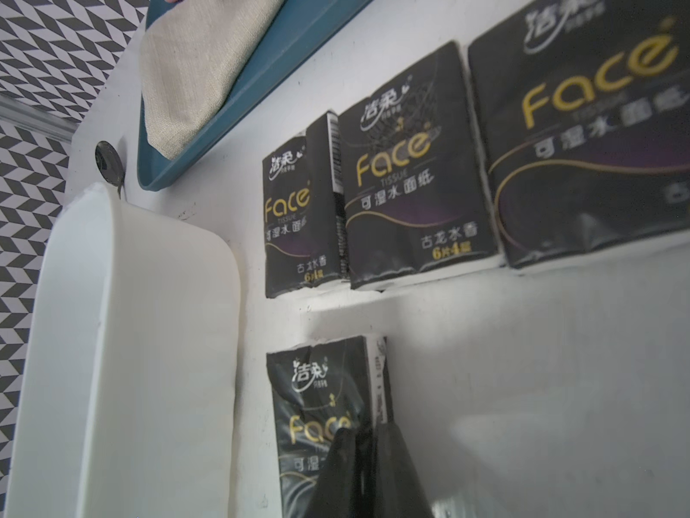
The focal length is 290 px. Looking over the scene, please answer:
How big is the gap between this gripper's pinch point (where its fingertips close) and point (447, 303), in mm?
52

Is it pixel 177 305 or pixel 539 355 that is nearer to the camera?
pixel 539 355

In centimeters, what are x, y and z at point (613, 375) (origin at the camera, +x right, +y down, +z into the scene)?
(6.6, 2.7, 7.0)

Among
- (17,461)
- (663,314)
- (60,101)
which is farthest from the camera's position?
(60,101)

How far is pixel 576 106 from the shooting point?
0.067m

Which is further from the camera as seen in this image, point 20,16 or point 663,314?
point 20,16

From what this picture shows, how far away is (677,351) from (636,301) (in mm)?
12

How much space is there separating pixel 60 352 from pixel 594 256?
0.956ft

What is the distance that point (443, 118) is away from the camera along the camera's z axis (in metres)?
0.084

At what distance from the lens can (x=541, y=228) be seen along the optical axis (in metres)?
0.067

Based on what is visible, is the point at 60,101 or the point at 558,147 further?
the point at 60,101

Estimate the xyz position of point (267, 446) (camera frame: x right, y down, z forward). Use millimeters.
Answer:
(-37, 83, 135)

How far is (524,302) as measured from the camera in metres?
0.083

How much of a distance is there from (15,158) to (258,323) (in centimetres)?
72.5

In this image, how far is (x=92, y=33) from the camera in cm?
40.9

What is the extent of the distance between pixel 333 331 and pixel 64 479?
22.9 cm

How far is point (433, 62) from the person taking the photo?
89 mm

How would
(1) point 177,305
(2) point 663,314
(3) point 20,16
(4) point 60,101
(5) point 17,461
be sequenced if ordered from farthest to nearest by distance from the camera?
(4) point 60,101 → (3) point 20,16 → (5) point 17,461 → (1) point 177,305 → (2) point 663,314

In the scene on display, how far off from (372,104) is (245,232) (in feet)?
0.332

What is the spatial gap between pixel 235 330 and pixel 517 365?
0.129m

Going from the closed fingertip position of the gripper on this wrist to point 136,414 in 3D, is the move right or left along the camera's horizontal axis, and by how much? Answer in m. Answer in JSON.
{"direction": "left", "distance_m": 0.081}

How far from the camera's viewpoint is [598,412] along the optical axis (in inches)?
2.77

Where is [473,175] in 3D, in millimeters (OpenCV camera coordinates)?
(34, -20, 77)

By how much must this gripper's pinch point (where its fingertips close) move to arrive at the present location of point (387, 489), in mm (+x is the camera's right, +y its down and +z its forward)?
(8, -10, -36)

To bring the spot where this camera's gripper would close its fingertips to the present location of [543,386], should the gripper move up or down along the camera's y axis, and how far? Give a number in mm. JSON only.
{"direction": "up", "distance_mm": 22}

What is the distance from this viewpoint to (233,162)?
18.4 cm

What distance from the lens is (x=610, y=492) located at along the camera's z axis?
0.067 m
